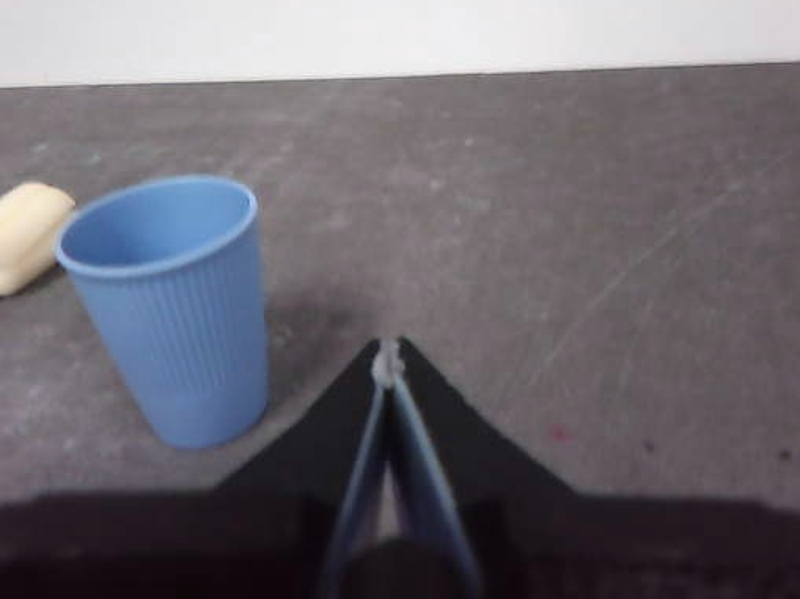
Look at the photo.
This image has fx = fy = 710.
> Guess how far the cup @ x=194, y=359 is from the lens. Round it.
11 in
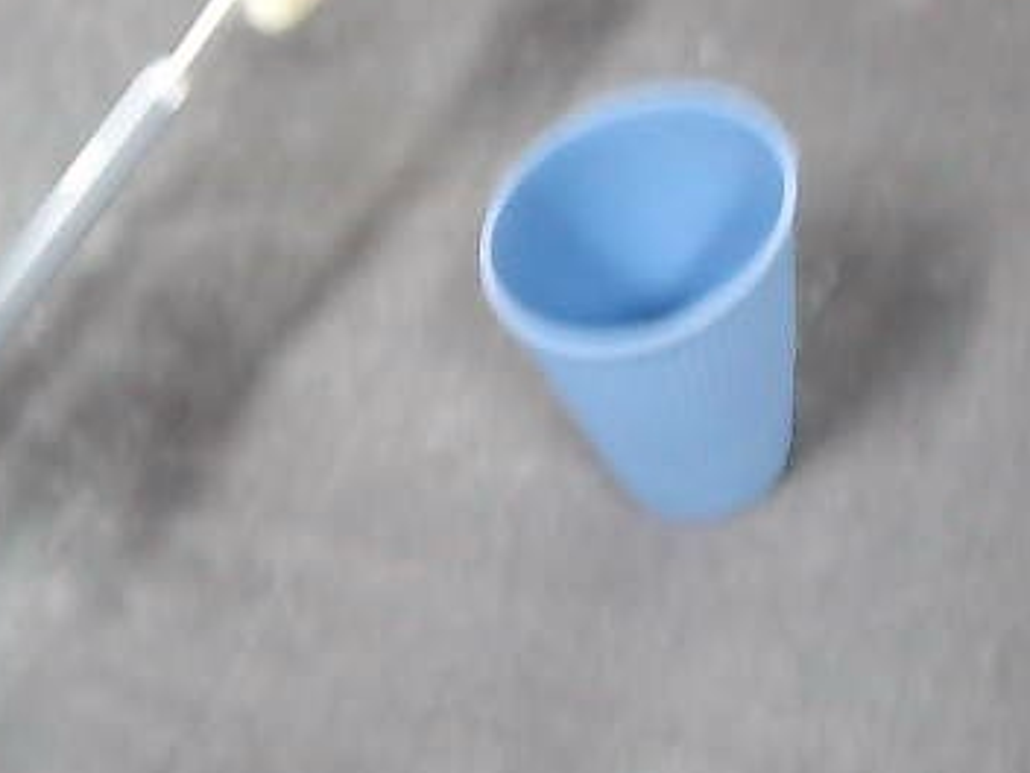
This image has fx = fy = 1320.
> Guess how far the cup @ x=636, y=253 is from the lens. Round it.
16 in
